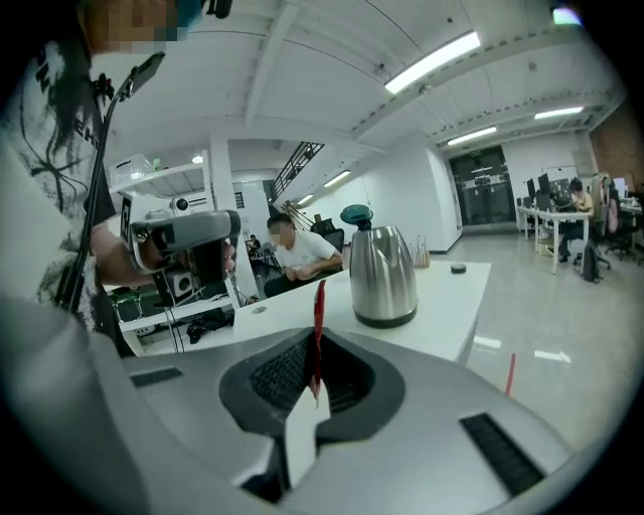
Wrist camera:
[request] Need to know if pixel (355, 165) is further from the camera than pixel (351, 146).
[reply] yes
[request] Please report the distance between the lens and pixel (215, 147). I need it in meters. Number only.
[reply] 1.48
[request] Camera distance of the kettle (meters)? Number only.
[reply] 0.28
